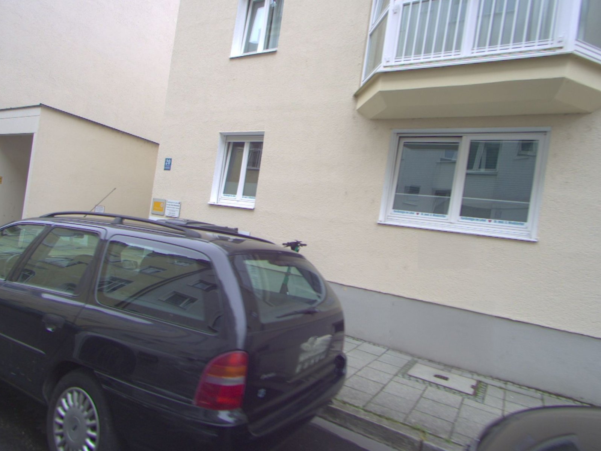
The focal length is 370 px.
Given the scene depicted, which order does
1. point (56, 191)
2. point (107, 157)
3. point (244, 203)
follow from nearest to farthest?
point (244, 203)
point (56, 191)
point (107, 157)

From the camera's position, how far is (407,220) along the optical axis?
5.52m

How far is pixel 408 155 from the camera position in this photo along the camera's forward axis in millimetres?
5742

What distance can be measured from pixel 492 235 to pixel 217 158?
4927mm

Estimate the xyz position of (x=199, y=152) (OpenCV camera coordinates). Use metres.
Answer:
(-2.05, -1.41, 7.46)

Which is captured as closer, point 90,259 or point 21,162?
point 90,259

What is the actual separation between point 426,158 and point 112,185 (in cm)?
1104

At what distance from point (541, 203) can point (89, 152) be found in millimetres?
12488

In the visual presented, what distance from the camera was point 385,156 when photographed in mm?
5538

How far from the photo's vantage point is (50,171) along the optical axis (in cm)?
1109

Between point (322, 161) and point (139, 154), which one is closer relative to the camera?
point (322, 161)

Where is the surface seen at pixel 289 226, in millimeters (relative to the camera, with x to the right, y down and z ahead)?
(-193, 22, 6283)

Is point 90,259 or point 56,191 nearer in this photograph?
point 90,259

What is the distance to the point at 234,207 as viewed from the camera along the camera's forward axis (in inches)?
270

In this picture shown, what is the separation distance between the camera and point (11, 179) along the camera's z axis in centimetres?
1307

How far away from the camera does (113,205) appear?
12818mm

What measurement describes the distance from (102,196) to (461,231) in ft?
38.1

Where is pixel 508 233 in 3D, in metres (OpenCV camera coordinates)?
(2.68, 0.10, 4.84)

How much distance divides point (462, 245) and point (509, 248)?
1.77ft

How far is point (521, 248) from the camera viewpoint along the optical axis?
182 inches

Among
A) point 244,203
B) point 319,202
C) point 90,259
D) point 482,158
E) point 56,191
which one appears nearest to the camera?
point 90,259

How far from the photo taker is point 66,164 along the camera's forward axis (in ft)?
37.8

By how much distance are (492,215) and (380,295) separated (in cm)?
182
